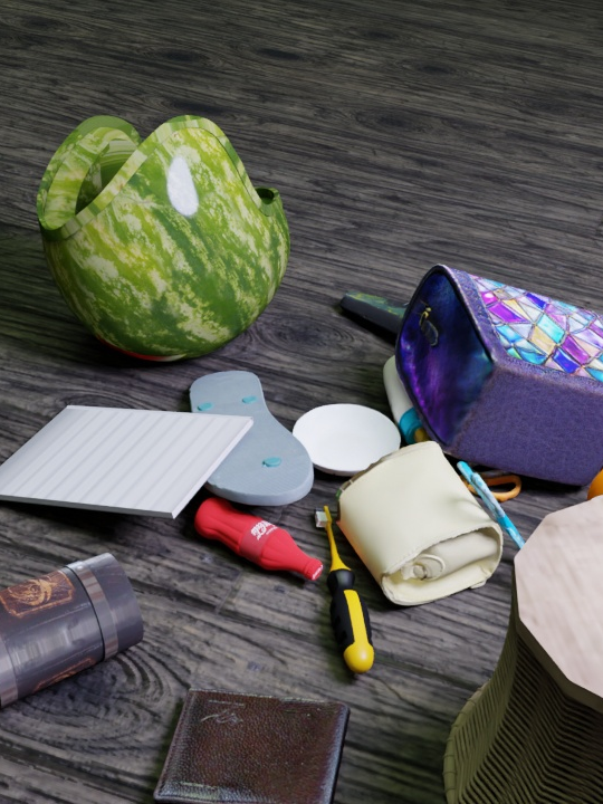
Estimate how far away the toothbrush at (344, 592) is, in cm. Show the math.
Edge pixels: (322, 508), (363, 674)
Physical size across the view ≈ 14.2 cm
Apparent size = sqrt((363 - 322)^2 + (674 - 508)^2) = 171 px
Focal length ≈ 1020 px
Depth = focal length * physical size / apparent size = 1020 * 14.2 / 171 = 84.7 cm
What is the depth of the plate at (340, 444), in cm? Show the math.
Edge pixels: (293, 435), (400, 436)
Physical size across the view ≈ 10.5 cm
Apparent size = sqrt((400 - 293)^2 + (436 - 435)^2) = 107 px
Depth = focal length * physical size / apparent size = 1020 * 10.5 / 107 = 100.1 cm
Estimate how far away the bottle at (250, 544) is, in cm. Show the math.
Edge pixels: (196, 510), (321, 575)
Physical size across the view ≈ 12.0 cm
Apparent size = sqrt((321 - 196)^2 + (575 - 510)^2) = 141 px
Depth = focal length * physical size / apparent size = 1020 * 12.0 / 141 = 86.8 cm
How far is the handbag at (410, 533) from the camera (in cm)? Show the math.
Edge pixels: (386, 455), (476, 588)
Physical size across the view ≈ 13.8 cm
Apparent size = sqrt((476 - 386)^2 + (588 - 455)^2) = 161 px
Depth = focal length * physical size / apparent size = 1020 * 13.8 / 161 = 87.4 cm
